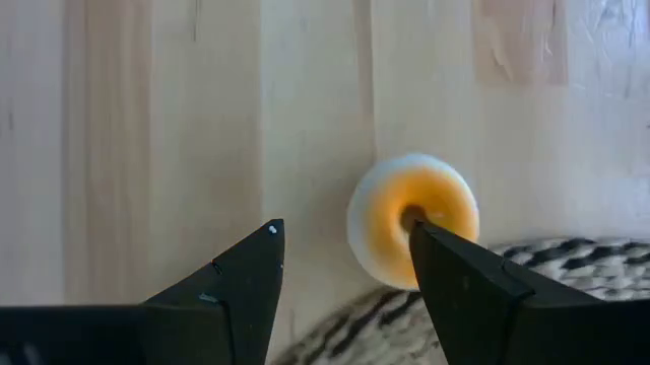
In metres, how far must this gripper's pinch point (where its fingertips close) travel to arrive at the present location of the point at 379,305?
0.036

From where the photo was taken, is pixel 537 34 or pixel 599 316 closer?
pixel 599 316

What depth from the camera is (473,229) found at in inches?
4.29

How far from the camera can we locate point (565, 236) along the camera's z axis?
13.3cm

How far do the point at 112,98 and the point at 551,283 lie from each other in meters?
0.149

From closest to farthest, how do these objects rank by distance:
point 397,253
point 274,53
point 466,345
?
point 466,345 → point 397,253 → point 274,53

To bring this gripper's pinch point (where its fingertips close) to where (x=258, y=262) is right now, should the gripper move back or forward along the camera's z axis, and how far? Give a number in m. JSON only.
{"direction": "back", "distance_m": 0.034}

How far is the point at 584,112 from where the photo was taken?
0.136m

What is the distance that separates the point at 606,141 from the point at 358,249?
11.7 cm

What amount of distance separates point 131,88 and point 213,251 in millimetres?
70

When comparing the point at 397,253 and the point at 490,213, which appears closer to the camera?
the point at 397,253

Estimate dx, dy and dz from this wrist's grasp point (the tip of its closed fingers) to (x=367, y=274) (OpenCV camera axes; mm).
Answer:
(6, 18, 18)

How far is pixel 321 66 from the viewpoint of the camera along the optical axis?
0.427 ft

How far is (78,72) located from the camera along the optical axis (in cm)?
12.5

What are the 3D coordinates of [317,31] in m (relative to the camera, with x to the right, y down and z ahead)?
(-0.002, -0.059, 0.131)

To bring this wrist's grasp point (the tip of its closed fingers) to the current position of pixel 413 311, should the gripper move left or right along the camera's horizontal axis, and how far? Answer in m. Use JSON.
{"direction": "right", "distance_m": 0.024}

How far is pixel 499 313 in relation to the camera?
6.3 cm

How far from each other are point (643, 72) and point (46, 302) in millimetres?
256

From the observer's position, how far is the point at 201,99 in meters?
0.127

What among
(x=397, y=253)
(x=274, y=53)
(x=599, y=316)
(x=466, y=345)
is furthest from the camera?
(x=274, y=53)

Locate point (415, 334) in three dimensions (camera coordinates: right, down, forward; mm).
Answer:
(35, 58, 124)

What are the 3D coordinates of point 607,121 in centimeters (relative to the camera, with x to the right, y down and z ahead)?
(12.0, -2.5, 13.7)

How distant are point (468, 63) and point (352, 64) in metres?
0.048

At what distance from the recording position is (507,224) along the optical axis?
132 millimetres

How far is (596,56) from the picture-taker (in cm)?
13.8

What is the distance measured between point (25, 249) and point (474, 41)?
0.192 meters

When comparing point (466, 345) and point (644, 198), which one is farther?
point (644, 198)
